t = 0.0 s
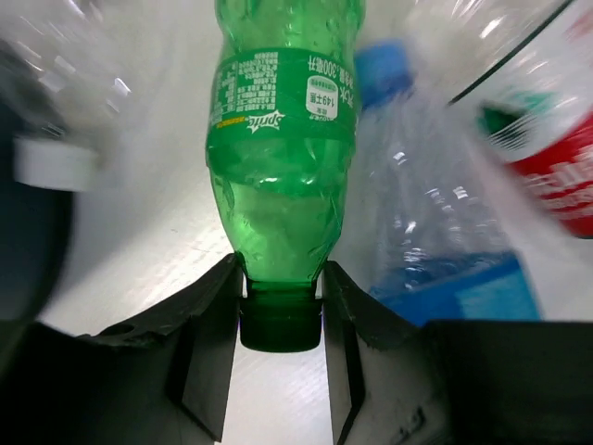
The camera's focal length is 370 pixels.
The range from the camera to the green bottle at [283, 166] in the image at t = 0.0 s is 5 inches.
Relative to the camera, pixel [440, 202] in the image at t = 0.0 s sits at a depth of 8 inches.
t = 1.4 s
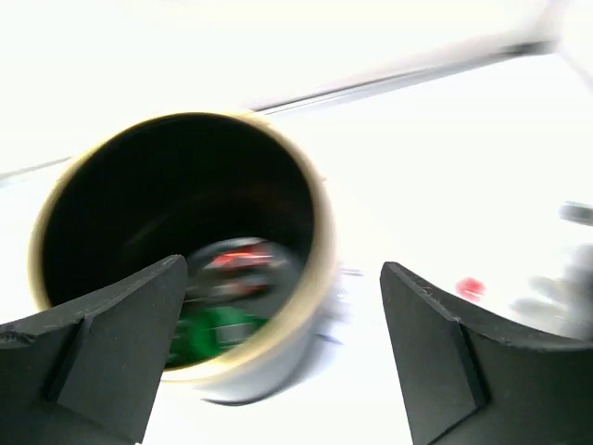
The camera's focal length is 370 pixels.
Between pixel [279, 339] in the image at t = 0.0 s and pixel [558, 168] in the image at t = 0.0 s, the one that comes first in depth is pixel [279, 339] in the image at t = 0.0 s.
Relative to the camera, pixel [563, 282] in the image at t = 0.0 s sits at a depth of 8 inches.
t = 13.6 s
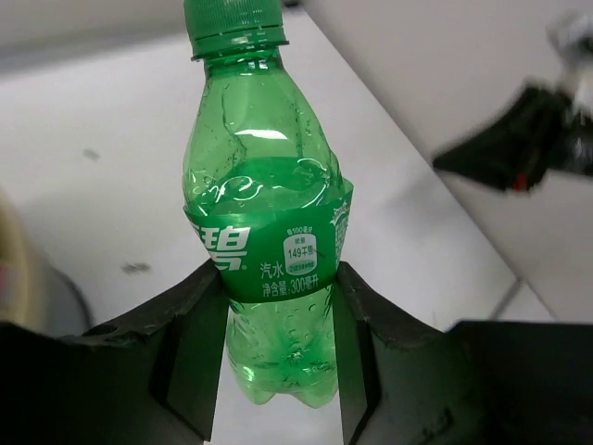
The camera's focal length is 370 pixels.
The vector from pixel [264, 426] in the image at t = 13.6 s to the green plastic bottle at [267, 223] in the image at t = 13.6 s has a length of 16 inches.
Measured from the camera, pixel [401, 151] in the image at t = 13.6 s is 27 inches away.
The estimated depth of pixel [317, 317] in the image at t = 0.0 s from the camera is 5 inches.
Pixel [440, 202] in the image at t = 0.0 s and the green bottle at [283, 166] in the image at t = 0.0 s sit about 4 inches from each other.
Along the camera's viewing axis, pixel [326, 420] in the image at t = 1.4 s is 17 inches out.
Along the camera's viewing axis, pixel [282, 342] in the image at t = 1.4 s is 9 inches out.
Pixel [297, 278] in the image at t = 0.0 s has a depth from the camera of 5 inches.
